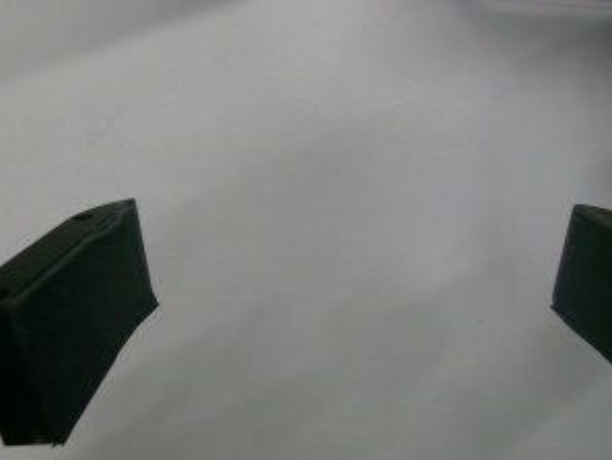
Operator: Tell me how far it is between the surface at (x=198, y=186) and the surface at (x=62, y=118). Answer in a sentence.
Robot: Between the surface at (x=198, y=186) and the surface at (x=62, y=118), the distance is 62 millimetres.
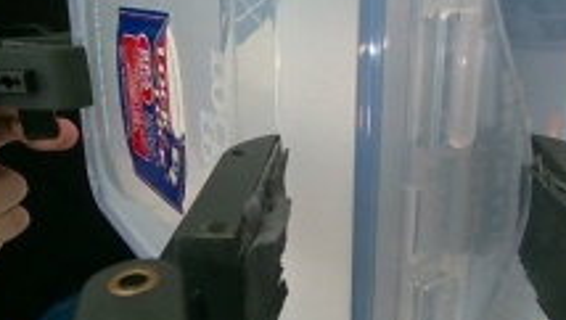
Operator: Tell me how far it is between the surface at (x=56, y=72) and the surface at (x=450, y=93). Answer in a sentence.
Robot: Between the surface at (x=56, y=72) and the surface at (x=450, y=93), the distance is 205 millimetres.
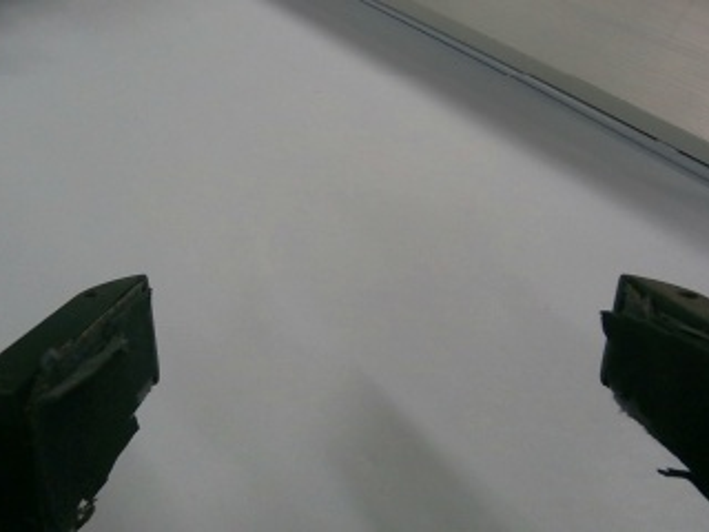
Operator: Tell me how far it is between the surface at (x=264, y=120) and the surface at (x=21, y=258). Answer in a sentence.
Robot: Between the surface at (x=264, y=120) and the surface at (x=21, y=258), the distance is 125 millimetres.
